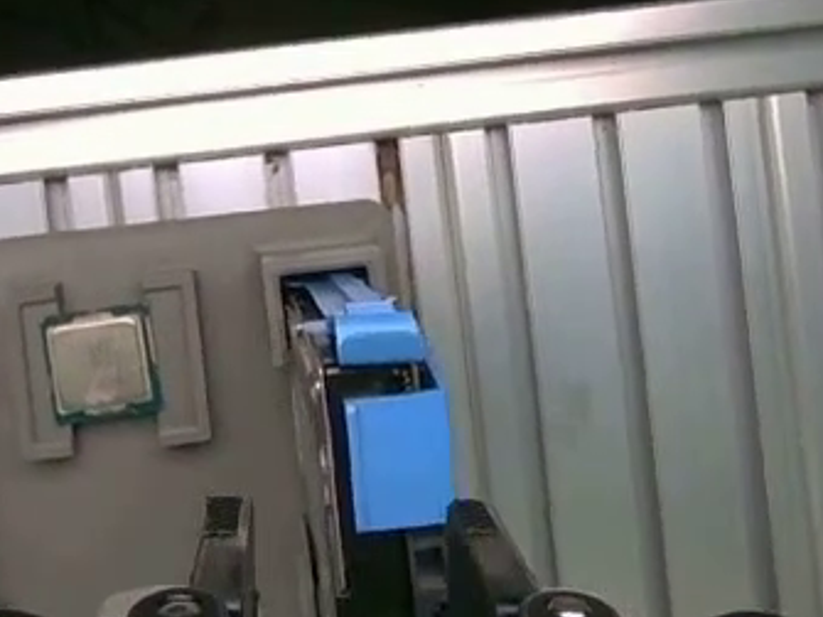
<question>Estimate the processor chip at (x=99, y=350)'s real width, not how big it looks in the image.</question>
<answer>The processor chip at (x=99, y=350) is roughly 35mm across.</answer>
